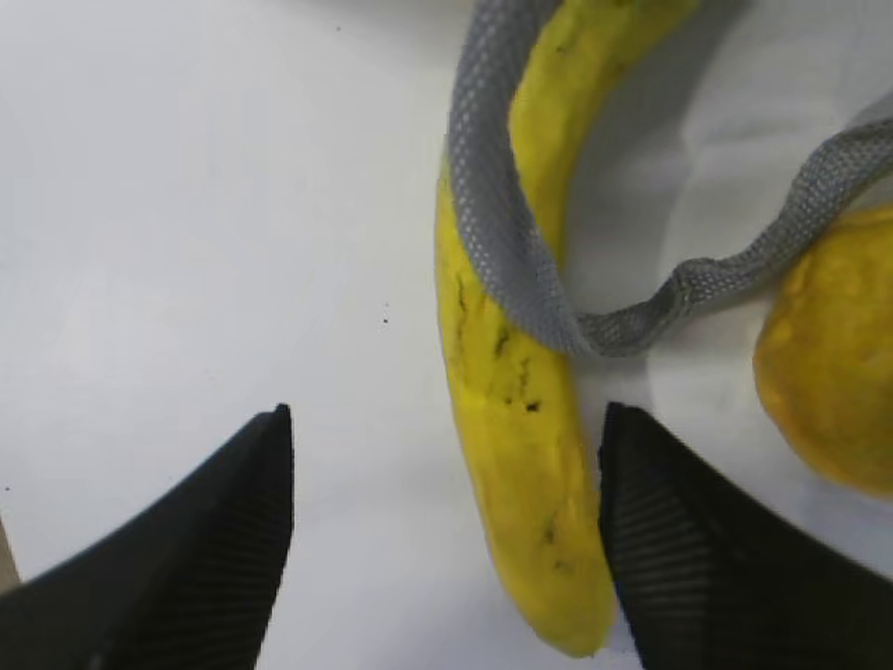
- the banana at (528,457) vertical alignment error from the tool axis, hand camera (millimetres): down: 27
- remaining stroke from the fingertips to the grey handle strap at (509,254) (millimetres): 27
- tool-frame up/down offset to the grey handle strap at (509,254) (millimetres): up: 27
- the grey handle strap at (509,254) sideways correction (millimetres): right: 14
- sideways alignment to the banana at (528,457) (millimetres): right: 21
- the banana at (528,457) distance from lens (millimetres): 164
